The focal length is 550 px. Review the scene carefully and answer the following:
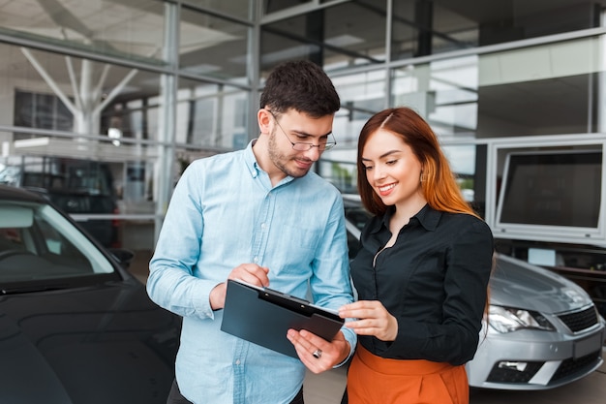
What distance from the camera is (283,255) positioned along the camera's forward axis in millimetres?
1537

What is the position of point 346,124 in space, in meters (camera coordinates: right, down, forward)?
(0.63, -1.14, 8.12)

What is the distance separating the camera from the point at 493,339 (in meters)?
3.43

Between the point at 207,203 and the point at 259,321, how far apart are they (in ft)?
1.26

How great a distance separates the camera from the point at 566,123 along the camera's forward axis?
599cm

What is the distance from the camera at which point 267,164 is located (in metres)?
1.59

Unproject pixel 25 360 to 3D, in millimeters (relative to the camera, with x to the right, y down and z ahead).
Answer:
(-971, 556, 1938)

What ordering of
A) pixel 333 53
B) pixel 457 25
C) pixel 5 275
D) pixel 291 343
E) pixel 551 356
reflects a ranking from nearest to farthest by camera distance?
pixel 291 343
pixel 5 275
pixel 551 356
pixel 457 25
pixel 333 53

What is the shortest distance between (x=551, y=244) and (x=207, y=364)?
554cm

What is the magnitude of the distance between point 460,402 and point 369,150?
0.76 m

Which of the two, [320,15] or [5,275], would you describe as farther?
[320,15]

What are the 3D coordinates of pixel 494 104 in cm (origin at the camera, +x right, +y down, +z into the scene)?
(228, -116, 659)

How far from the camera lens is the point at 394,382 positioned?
60.3 inches

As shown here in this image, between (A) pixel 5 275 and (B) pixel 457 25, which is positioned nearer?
(A) pixel 5 275

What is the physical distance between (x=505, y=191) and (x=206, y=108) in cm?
483

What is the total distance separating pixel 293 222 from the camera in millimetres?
1562

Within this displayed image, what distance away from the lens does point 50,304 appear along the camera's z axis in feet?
8.08

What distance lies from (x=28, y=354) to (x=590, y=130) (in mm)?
5708

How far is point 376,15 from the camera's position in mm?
7926

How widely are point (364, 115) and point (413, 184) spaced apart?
21.5 feet

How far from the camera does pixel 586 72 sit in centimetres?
595

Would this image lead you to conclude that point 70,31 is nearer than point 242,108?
Yes

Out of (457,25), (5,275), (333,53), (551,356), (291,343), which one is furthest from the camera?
(333,53)
